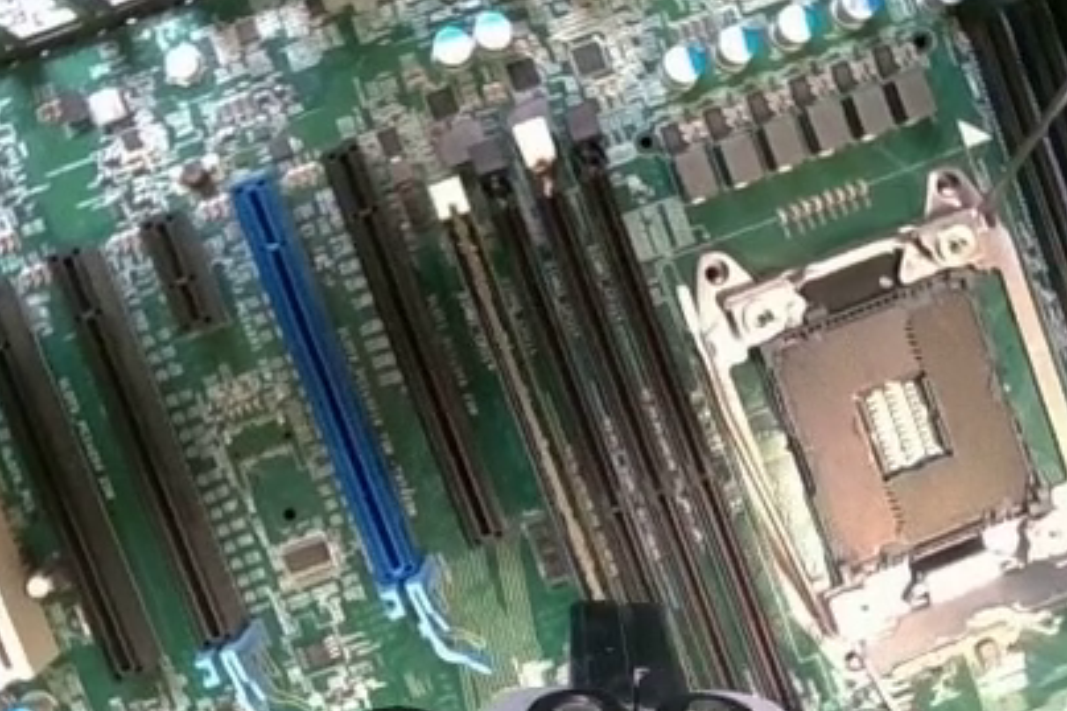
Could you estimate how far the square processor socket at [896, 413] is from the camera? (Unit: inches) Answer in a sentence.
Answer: From where the picture was taken, the square processor socket at [896, 413] is about 9.2in away.
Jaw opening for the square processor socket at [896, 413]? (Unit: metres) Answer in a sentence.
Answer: A grasp on the square processor socket at [896, 413] requires a jaw opening of about 0.048m.
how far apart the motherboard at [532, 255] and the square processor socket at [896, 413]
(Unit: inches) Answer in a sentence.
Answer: Measured point to point, the motherboard at [532, 255] and the square processor socket at [896, 413] are 3.5in apart.
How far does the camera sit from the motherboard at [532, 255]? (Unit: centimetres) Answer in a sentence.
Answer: From the viewpoint of this photo, the motherboard at [532, 255] is 22.5cm away.
